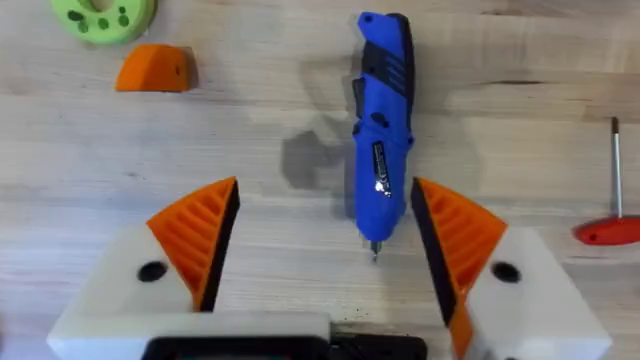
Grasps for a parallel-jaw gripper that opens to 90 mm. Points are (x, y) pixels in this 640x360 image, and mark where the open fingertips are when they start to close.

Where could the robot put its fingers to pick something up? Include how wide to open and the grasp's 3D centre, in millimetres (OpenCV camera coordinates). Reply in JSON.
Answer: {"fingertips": [[147, 31], [151, 108]], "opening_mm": 60, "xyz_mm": [-141, -84, 294]}

